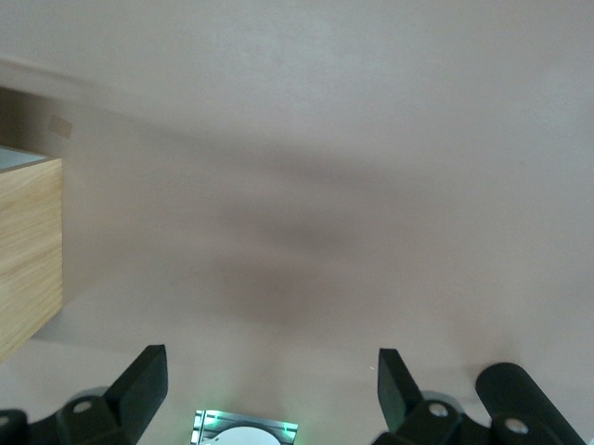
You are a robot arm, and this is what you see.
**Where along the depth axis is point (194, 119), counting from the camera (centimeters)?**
Roughly 48.5 cm

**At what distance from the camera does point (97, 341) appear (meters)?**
Roughly 0.612 m

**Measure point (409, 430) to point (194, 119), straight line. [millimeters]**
Roughly 469 mm

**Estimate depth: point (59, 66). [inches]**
Roughly 18.2 in

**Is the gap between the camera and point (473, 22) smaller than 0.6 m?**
Yes

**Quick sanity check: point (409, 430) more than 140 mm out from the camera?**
No

